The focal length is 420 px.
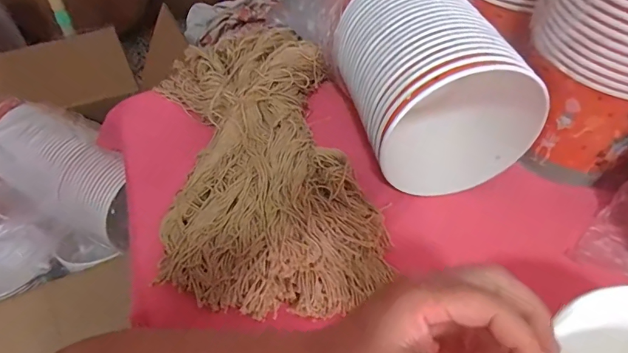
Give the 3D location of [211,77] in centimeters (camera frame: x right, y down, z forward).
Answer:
(-12.8, -12.4, 52.9)

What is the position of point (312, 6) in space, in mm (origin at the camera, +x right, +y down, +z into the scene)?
(-2, -240, 597)

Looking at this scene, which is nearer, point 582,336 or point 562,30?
point 582,336

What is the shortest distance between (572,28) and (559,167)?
0.162 m

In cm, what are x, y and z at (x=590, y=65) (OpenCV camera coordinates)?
(25.1, -10.1, 38.3)

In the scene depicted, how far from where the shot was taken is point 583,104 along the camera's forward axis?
0.406m

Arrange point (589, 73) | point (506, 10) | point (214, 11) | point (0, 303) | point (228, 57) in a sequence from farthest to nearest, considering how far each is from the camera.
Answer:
1. point (214, 11)
2. point (0, 303)
3. point (228, 57)
4. point (506, 10)
5. point (589, 73)

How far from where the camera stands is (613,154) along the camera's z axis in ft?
1.439

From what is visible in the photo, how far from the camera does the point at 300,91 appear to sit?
0.515 meters

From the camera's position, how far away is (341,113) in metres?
0.584

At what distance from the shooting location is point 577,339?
29.4 cm

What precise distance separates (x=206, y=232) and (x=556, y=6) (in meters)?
0.390

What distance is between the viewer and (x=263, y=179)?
15.94 inches

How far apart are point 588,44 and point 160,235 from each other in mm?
435

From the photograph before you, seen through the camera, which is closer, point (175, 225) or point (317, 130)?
point (175, 225)

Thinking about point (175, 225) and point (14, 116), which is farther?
point (14, 116)

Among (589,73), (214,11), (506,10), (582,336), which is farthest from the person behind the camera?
(214,11)

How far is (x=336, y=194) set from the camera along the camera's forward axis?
1.330 feet

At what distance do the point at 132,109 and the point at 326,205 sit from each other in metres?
0.313

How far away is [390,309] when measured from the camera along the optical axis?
0.690 ft

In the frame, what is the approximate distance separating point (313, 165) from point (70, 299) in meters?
0.595

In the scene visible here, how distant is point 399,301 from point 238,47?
452 mm

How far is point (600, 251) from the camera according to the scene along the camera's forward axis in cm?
41.8
